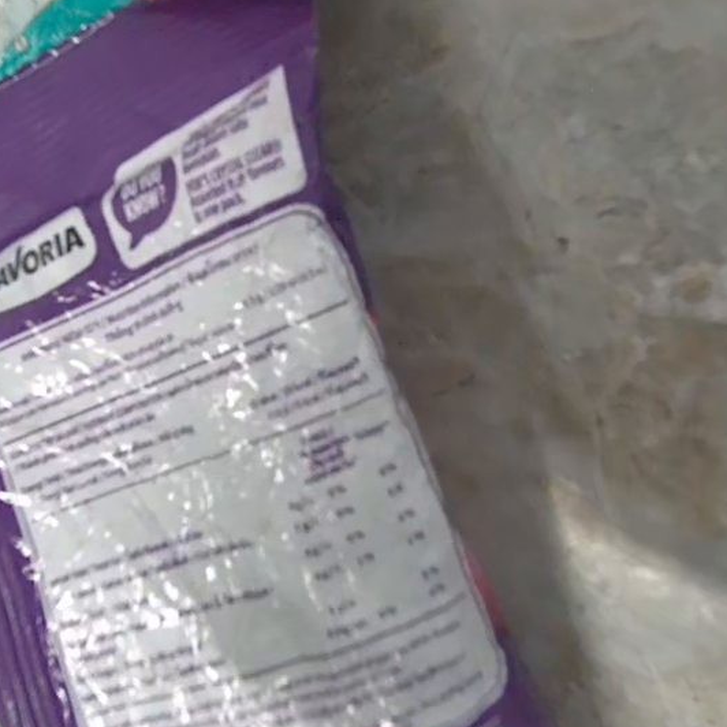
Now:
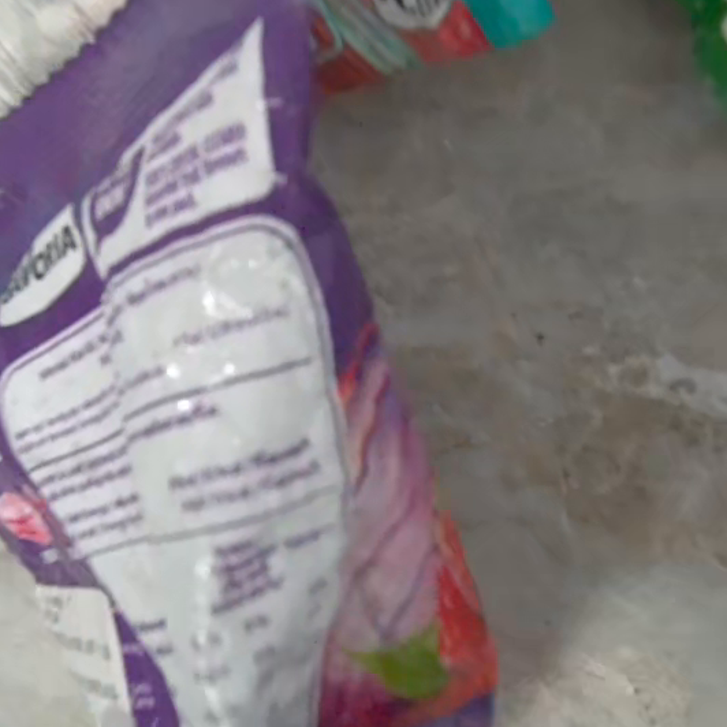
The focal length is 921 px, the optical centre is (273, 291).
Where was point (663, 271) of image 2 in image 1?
out of view
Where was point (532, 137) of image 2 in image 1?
out of view
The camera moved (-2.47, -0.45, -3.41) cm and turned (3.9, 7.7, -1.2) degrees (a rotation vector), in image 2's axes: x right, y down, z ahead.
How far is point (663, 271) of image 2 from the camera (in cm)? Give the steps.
Match in image 1: out of view, so can't triangulate
Estimated depth ≈ 14.9 cm
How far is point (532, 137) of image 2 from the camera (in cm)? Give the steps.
Match in image 1: out of view, so can't triangulate
Estimated depth ≈ 15.2 cm
